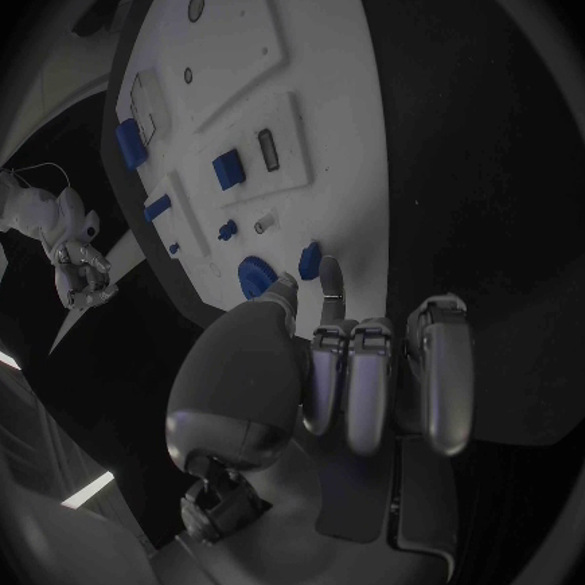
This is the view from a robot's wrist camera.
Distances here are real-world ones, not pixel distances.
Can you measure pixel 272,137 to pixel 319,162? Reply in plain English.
About 34 millimetres.
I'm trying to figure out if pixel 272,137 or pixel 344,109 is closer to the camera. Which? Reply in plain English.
Pixel 344,109 is the nearer one.
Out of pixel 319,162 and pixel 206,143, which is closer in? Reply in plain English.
Pixel 319,162 is the nearer one.
